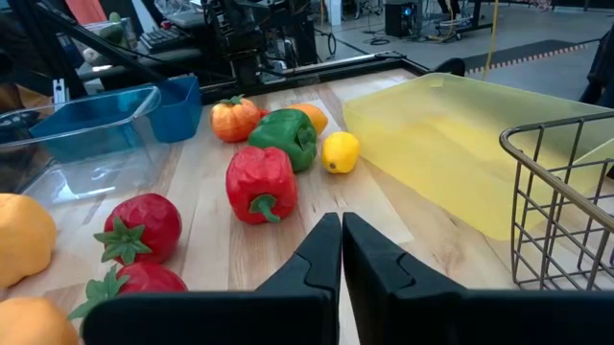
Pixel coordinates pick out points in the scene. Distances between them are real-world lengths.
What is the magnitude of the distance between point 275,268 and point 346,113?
22.6 cm

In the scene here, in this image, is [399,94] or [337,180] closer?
[337,180]

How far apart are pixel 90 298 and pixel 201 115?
509mm

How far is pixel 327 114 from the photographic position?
570 mm

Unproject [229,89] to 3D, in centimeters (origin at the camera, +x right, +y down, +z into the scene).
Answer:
(-19.3, -20.1, 72.9)

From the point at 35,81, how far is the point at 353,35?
394.8cm

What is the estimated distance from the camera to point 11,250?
0.287m

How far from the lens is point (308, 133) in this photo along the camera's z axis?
40.0 cm

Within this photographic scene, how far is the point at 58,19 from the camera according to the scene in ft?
1.867

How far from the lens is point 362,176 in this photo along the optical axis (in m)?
0.388

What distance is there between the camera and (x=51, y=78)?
24.30 inches

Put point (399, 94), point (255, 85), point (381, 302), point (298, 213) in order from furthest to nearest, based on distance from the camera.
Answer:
point (255, 85) → point (399, 94) → point (298, 213) → point (381, 302)

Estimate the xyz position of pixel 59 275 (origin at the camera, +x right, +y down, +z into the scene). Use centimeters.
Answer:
(-25.7, 10.2, 31.2)

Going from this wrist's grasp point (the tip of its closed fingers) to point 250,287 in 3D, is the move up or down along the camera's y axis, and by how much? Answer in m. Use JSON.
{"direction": "down", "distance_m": 0.079}

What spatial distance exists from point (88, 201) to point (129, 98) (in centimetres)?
17.7

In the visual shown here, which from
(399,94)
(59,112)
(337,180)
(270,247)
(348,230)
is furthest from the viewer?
(59,112)

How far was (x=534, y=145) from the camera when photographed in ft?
1.258

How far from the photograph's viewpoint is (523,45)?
354.5 cm

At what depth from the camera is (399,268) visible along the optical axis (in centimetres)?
6.6

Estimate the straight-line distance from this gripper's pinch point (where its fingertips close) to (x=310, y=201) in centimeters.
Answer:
25.2

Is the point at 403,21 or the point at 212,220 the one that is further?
the point at 403,21

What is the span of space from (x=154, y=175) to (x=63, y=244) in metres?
0.140

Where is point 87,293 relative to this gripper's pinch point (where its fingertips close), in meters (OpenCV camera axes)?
(-0.163, 0.062, 0.100)

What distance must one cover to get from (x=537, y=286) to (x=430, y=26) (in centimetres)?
479.0

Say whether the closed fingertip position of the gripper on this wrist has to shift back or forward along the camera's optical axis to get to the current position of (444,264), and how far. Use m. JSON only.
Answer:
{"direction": "forward", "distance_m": 0.154}

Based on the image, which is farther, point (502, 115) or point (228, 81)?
point (228, 81)

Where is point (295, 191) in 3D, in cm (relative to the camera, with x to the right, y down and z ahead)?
(-1.8, 1.7, 32.7)
